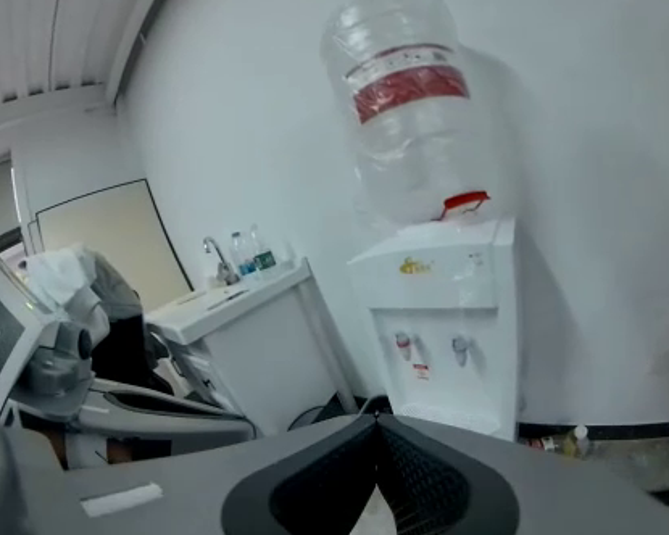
**Question:** how far away is the dispenser located at (444, 319) from the camera in this shot
**Answer:** Approx. 38.1 cm.

**Question:** Any idea how far the surface at (395, 252) is from the surface at (445, 155)?
**Answer:** Approx. 17.9 cm.

**Question:** What's the camera-distance offset of the surface at (355, 384) beyond the surface at (431, 89)?
**Answer:** Approx. 67.3 cm.

**Question:** i need the depth for the surface at (408, 228)
**Answer:** Approx. 44.5 cm.

